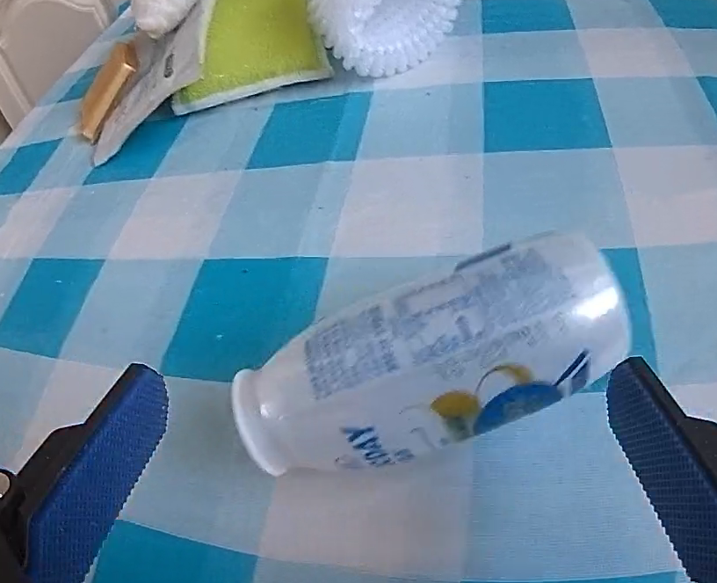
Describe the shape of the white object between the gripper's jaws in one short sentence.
It is roughly cylindrical, tapering to a narrower neck with a flared rim.
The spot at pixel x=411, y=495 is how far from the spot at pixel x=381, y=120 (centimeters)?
About 17.7 cm, straight-line.
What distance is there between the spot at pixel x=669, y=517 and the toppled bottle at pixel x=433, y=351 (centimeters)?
The distance is about 6.2 cm.
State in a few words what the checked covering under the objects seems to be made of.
Woven fabric
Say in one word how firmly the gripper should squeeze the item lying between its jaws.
Gently
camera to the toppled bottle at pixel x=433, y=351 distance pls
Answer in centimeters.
The toppled bottle at pixel x=433, y=351 sits about 11.9 cm away.
